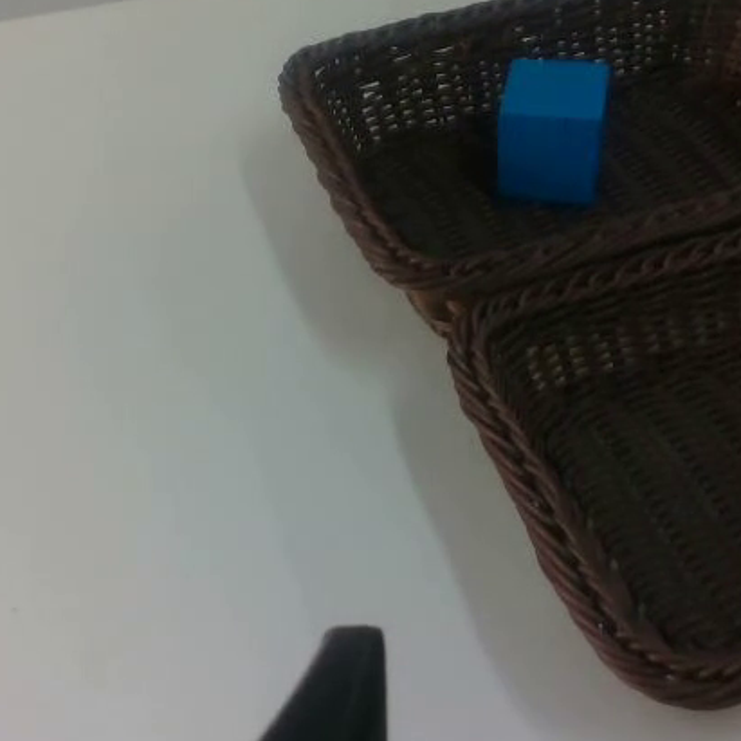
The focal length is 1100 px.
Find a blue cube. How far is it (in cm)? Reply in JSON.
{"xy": [552, 105], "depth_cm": 53.2}
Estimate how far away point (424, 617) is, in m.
0.436
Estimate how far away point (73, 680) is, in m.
0.420
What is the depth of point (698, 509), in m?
0.455
